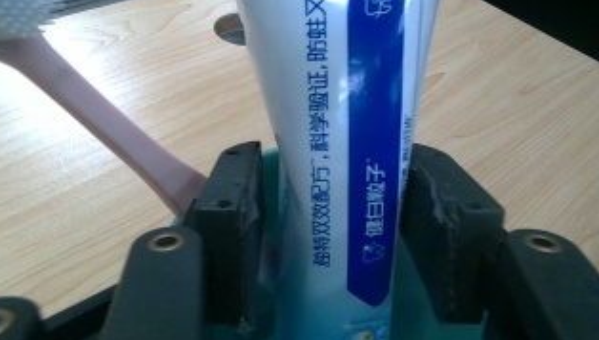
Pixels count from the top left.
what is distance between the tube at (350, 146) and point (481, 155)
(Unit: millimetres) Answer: Roughly 232 mm in a straight line.
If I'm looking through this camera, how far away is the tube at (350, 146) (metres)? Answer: Roughly 0.073 m from the viewpoint.
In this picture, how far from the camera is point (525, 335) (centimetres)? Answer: 6.1 cm.
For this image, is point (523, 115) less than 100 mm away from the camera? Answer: No
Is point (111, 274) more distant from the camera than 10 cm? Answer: Yes
